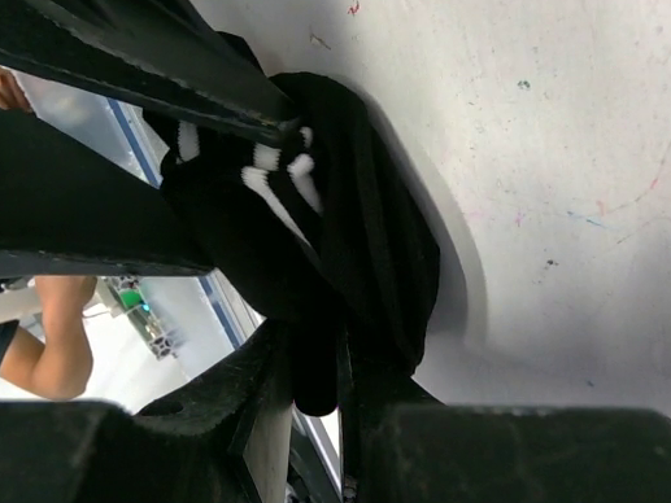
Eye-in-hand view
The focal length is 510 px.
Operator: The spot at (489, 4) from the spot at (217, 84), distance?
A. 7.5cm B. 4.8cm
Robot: B
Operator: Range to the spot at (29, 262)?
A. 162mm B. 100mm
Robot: B
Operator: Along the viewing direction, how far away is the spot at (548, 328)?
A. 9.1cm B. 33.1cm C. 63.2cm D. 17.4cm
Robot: A
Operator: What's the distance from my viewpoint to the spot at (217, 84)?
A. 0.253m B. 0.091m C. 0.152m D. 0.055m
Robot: B
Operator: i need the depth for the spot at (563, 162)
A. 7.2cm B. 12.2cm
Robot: A
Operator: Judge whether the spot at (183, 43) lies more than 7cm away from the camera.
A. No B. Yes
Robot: B
